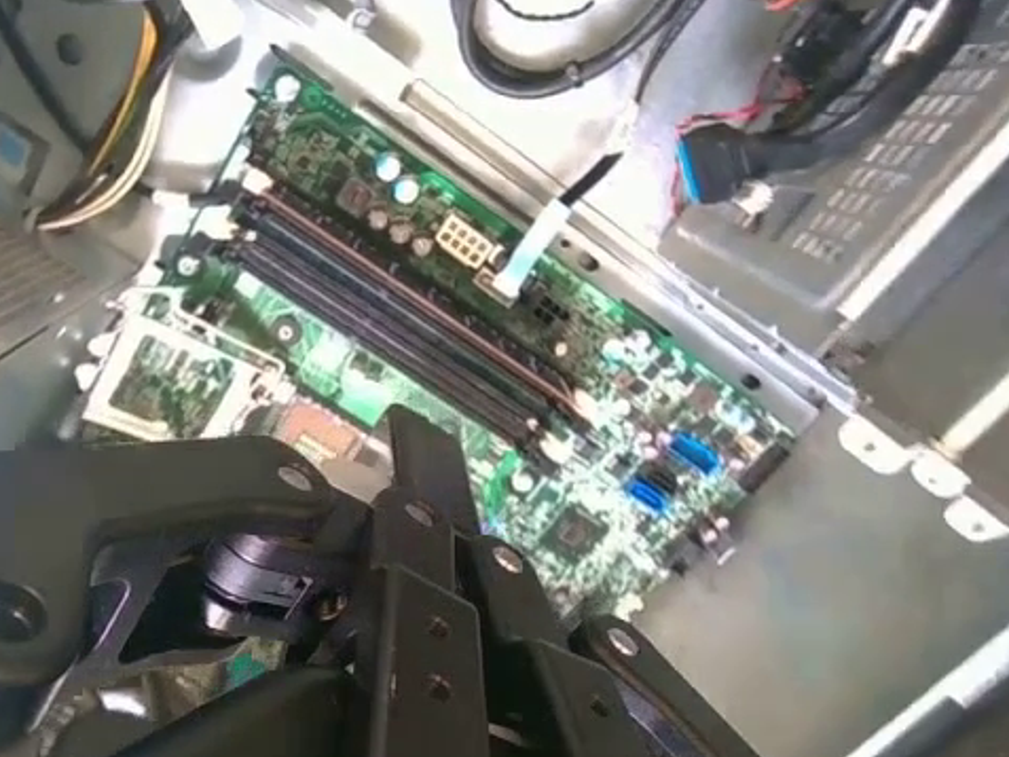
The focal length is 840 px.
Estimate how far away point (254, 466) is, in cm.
11.2
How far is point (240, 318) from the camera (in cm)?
32.0
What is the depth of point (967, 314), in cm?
29.4
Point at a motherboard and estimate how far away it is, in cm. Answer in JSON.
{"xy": [337, 271], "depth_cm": 30.6}
